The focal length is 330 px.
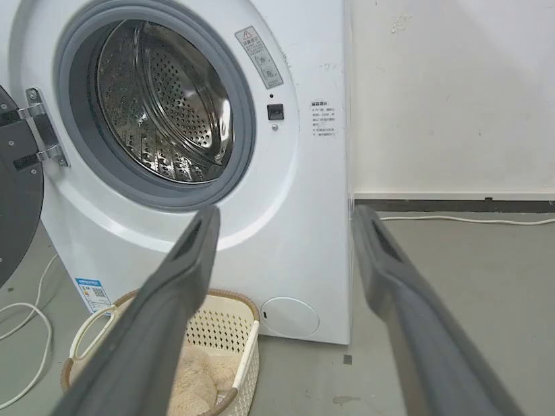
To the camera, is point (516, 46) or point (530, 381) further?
point (516, 46)

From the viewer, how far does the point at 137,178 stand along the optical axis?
0.62 metres

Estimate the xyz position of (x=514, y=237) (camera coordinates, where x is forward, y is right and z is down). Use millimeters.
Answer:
(905, 650, 81)

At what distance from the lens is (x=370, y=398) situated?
589 millimetres

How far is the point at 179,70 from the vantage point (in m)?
0.73

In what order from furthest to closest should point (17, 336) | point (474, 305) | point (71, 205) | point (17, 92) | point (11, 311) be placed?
point (11, 311) → point (17, 336) → point (474, 305) → point (71, 205) → point (17, 92)

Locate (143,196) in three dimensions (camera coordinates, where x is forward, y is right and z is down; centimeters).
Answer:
(59.8, -24.2, -2.1)

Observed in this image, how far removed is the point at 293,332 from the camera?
0.67m

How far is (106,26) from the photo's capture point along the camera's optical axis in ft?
1.53

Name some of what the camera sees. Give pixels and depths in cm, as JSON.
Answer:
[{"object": "door", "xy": [2, 179], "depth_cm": 51.0}]

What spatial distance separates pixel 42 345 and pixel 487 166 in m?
1.24

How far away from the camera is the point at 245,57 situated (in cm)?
43.0

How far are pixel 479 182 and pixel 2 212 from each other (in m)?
1.13

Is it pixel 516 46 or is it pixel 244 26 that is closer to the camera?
pixel 244 26

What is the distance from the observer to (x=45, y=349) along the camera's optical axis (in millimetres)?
755

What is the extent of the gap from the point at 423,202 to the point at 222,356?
0.76m

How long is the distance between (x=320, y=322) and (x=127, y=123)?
0.54m

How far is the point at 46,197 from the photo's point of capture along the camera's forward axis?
0.63 metres
